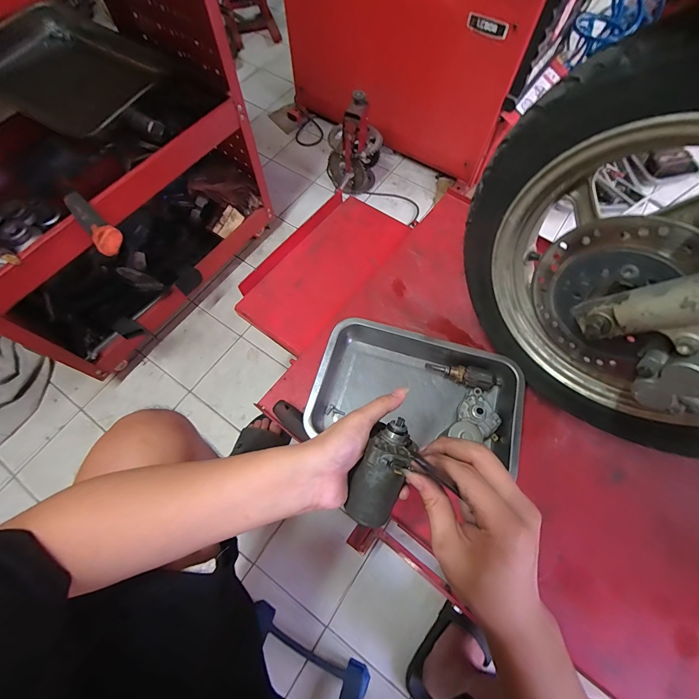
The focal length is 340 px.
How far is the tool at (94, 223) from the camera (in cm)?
58.0
